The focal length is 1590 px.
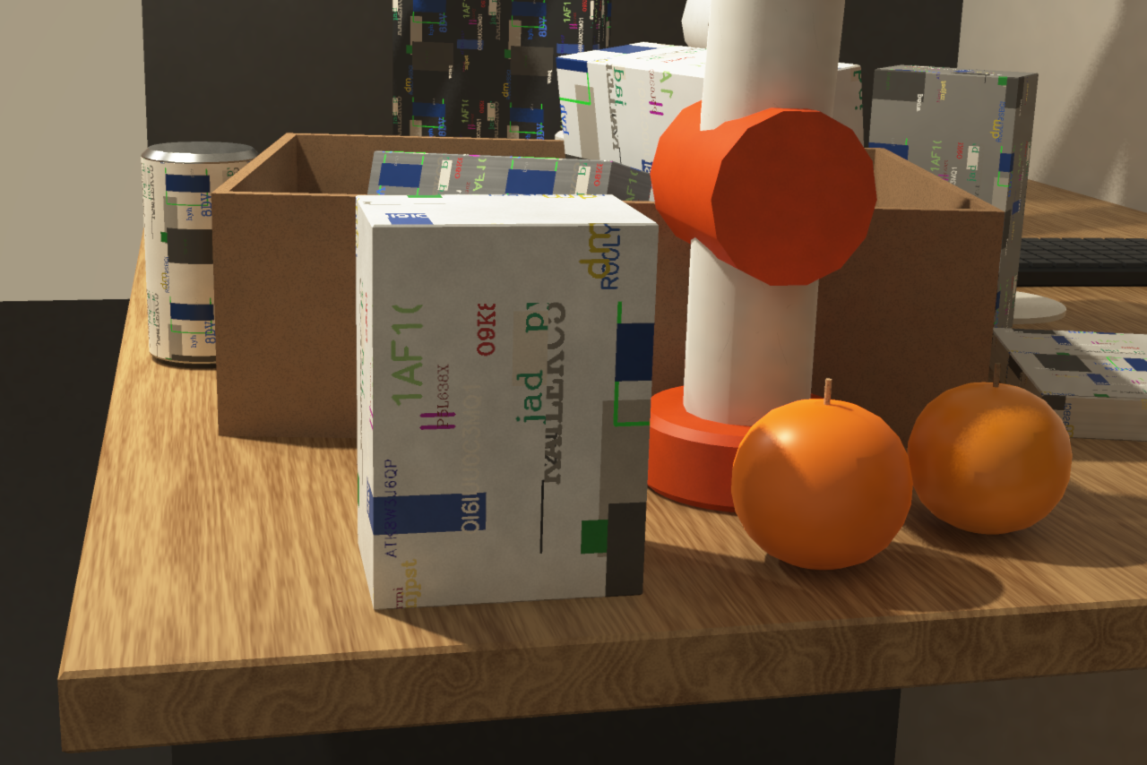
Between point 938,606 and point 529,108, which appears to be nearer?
point 938,606

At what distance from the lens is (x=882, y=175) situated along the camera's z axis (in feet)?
3.259

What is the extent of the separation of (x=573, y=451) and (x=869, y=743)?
176.1cm

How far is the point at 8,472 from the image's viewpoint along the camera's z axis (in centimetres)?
357.6

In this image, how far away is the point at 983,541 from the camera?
2.202ft

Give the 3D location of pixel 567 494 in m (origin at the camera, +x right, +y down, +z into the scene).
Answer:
(-0.002, 0.041, 0.586)

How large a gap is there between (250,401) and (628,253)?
11.14 inches

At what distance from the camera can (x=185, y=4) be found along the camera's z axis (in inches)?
69.72

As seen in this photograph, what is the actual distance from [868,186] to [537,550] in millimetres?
218

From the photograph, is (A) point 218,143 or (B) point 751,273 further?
(A) point 218,143

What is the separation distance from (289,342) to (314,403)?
33 millimetres

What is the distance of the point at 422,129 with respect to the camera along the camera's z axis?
52.56 inches

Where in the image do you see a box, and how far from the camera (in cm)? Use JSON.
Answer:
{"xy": [503, 397], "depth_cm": 57.1}

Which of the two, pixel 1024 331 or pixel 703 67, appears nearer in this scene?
pixel 703 67

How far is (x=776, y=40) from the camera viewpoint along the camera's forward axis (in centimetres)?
66.1

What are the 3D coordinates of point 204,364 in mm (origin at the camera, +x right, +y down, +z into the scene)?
(-209, -10, 902)

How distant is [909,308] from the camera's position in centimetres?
78.0

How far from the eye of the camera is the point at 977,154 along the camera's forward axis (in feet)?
3.285
